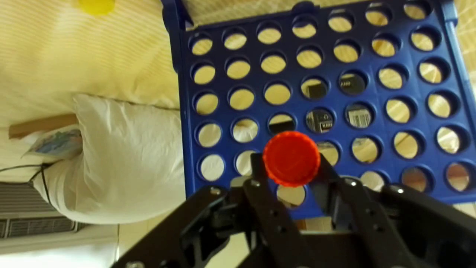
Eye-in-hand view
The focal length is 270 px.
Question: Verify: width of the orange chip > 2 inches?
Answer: no

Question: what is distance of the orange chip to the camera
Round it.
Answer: 6 inches

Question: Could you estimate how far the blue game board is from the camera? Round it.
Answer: 9 inches

